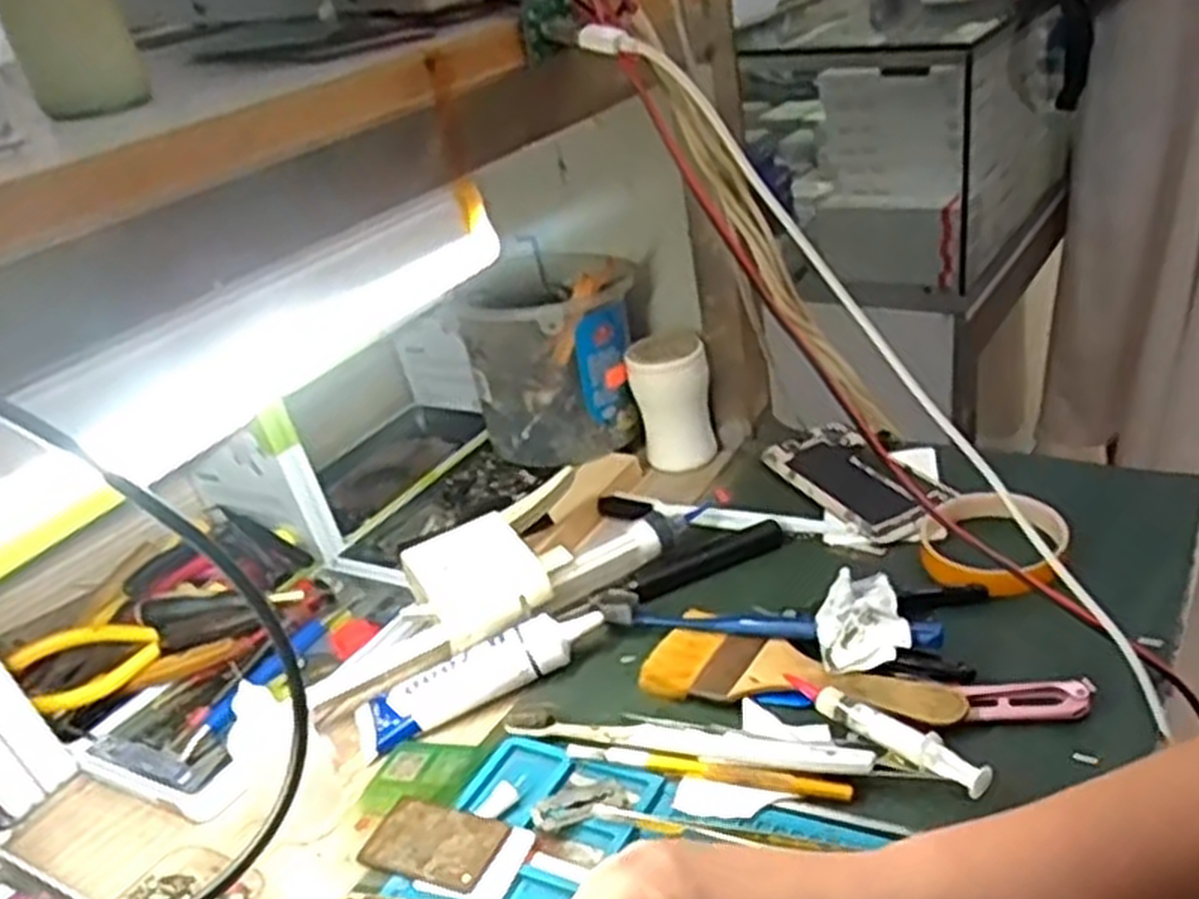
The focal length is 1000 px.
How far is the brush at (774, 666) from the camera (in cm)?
49.9
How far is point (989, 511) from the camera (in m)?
0.571
